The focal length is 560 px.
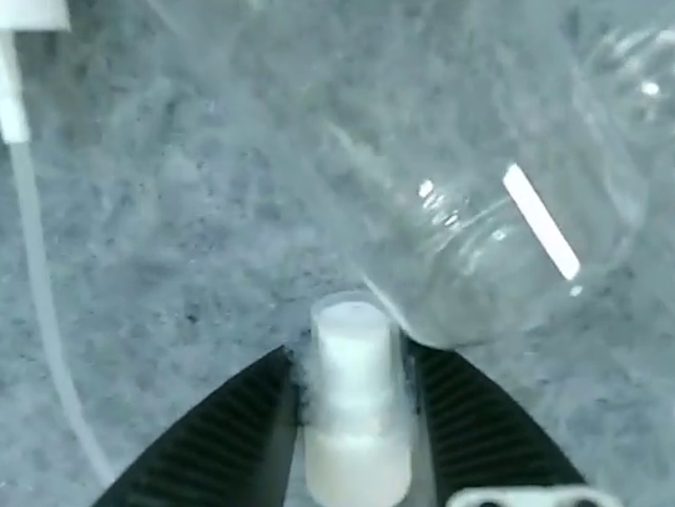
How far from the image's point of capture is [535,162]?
103 mm

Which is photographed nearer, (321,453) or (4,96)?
(4,96)

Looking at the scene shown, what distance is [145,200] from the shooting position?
10.8 centimetres

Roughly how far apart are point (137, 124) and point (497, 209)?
6.8 cm

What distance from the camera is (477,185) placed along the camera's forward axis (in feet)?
0.345

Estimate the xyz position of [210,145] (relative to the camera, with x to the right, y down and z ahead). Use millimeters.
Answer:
(-23, -20, 104)

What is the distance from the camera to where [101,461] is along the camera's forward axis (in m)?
0.134

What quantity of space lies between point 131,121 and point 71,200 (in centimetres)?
2.0

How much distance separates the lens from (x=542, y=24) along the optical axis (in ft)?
0.310

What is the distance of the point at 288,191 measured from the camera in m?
0.107

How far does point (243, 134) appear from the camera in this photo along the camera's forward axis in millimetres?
103

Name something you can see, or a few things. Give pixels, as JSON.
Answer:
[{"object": "clear bottle", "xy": [497, 209]}]

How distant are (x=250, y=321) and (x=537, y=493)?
0.064 meters

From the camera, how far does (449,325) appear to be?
0.116 meters

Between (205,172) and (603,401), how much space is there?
96 millimetres

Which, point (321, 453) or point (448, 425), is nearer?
point (448, 425)

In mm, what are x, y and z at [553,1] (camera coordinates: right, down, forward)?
(35, -41, 93)
